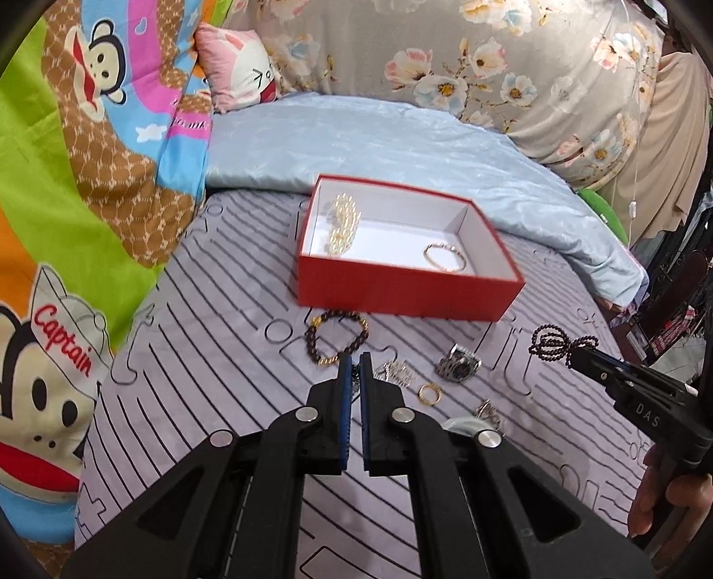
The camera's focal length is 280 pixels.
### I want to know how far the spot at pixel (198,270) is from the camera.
Approximately 27.4 centimeters.

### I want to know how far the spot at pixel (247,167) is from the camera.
Approximately 39.8 centimeters.

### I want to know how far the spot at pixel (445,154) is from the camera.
Approximately 63.3 centimeters.

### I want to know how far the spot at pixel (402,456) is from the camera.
Approximately 6.7 centimeters.

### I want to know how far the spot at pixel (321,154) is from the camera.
Approximately 47.5 centimeters.

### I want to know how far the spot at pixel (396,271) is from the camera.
Approximately 23.6 centimeters.

